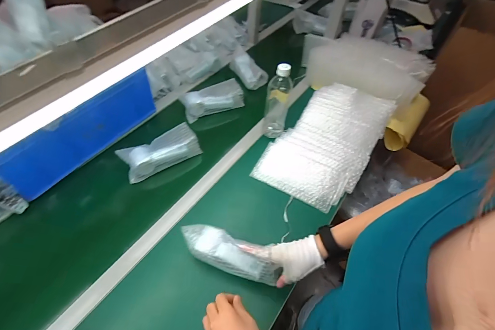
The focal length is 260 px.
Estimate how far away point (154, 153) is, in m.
0.686
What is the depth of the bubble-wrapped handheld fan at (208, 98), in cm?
86.7
